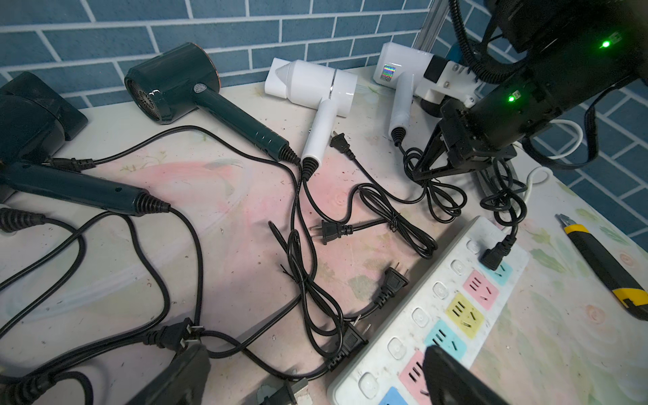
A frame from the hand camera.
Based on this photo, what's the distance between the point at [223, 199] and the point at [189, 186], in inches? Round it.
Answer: approx. 2 inches
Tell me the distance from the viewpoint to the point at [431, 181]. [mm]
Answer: approx. 347 millimeters
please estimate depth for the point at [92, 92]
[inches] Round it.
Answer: approx. 14 inches
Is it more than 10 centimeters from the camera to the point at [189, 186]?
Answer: yes
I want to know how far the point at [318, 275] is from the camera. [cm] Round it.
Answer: approx. 27 centimeters
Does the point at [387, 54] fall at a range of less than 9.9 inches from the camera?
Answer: no
